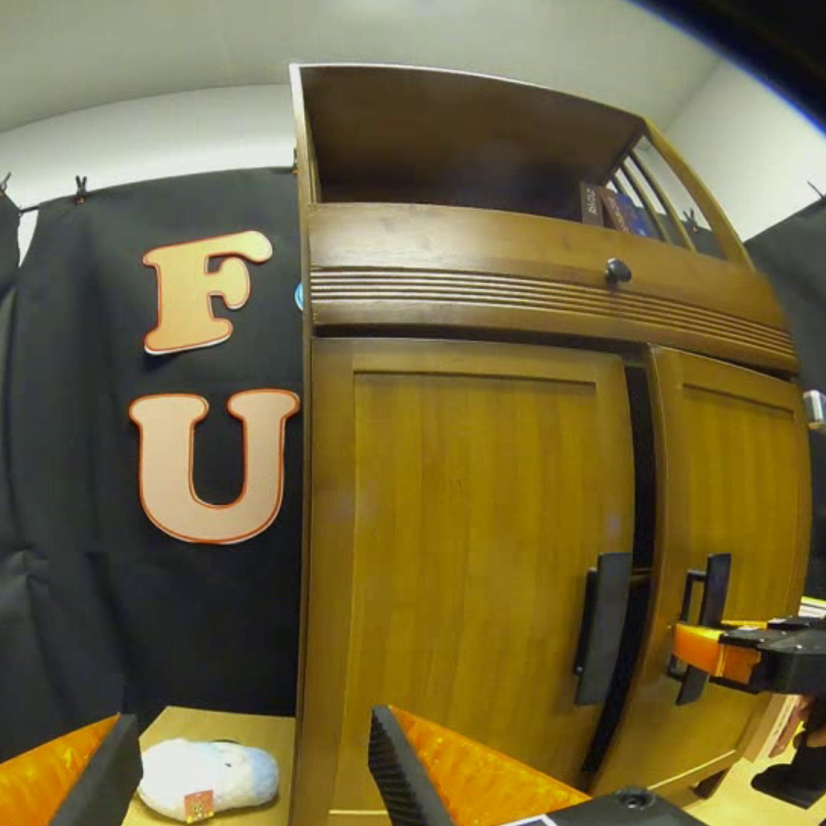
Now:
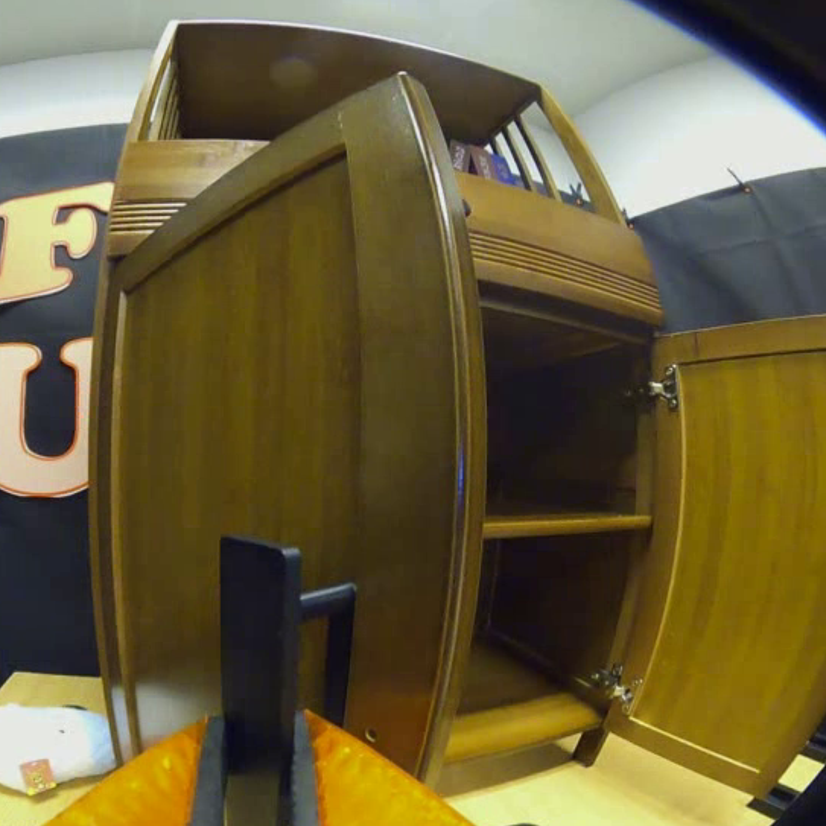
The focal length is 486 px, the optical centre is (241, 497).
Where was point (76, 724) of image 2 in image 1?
[241, 759]
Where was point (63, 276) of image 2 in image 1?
[222, 327]
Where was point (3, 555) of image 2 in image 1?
[168, 596]
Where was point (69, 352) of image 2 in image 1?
[236, 404]
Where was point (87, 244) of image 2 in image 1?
[243, 294]
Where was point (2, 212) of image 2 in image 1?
[152, 260]
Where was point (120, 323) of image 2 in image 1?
[329, 393]
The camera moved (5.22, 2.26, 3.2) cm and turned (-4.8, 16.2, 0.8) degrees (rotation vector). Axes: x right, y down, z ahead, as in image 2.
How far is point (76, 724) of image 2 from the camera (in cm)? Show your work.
Match in image 1: (241, 759)
Lens distortion: too large to triangulate
Depth ~ 49.8 cm
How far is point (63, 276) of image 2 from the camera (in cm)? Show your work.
Match in image 1: (222, 327)
Lens distortion: too large to triangulate
Depth ~ 78.9 cm
